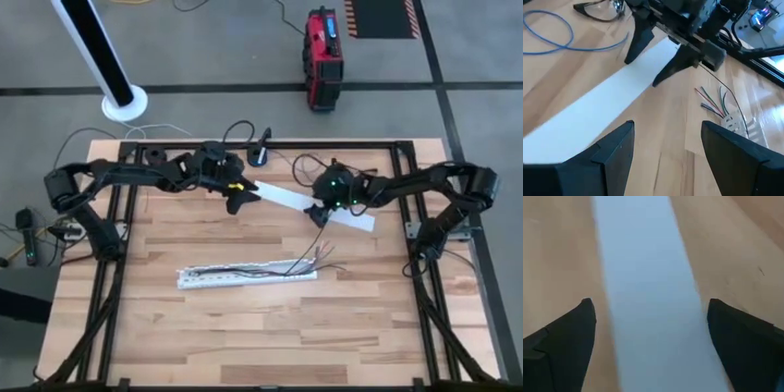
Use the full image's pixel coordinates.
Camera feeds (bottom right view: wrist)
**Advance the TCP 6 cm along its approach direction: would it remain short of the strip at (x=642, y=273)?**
Nope.

